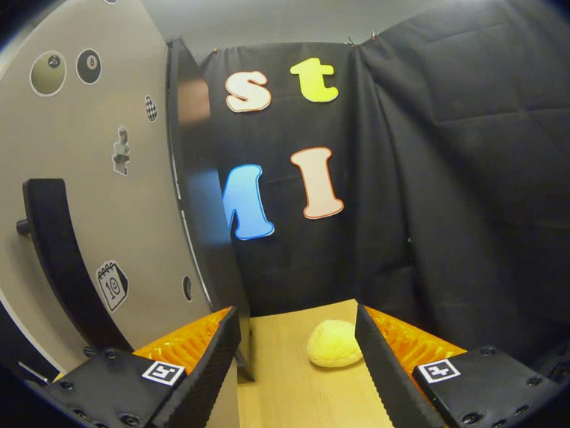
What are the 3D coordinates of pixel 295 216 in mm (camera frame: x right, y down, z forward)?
(13, 5, 315)

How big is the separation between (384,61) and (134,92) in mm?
336

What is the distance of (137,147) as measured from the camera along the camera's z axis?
0.09 meters

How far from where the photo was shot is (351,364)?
6.86 inches

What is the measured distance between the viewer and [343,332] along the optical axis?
187 millimetres

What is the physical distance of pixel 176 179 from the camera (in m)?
0.13

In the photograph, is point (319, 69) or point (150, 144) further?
point (319, 69)

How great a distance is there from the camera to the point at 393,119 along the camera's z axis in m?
0.27

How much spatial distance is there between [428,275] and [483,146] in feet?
0.61

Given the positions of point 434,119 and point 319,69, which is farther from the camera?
point 319,69

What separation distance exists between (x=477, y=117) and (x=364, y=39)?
11.17 inches

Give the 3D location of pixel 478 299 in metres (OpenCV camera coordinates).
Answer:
(0.224, 0.114, 0.194)

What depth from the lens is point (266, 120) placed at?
304 millimetres

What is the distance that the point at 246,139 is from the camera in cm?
30.1

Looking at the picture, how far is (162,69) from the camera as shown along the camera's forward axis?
108 mm

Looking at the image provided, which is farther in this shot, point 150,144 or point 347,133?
point 347,133

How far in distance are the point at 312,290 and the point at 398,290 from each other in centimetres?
12.5

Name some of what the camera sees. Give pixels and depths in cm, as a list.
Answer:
- single cabinet door (115,184): 7.7 cm
